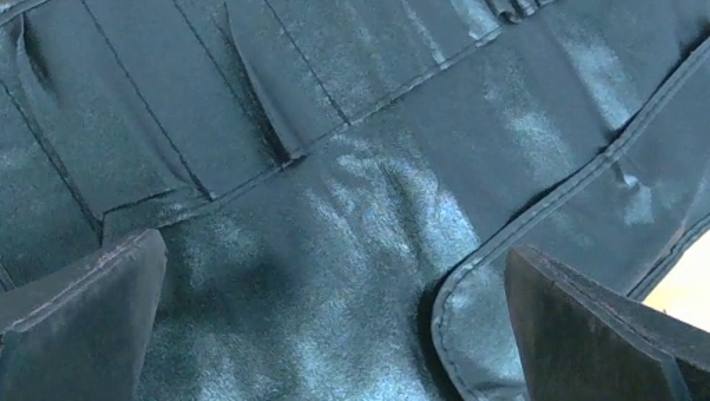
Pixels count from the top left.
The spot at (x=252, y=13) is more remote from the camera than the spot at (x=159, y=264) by 67 millimetres.
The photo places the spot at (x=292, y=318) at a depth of 206 millimetres.
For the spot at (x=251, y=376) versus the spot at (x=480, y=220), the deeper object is the spot at (x=480, y=220).
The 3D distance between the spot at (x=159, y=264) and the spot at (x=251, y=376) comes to 67 millimetres.
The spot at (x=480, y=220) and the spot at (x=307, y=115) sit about 83 millimetres from each other.
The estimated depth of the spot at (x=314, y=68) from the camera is 221 millimetres.
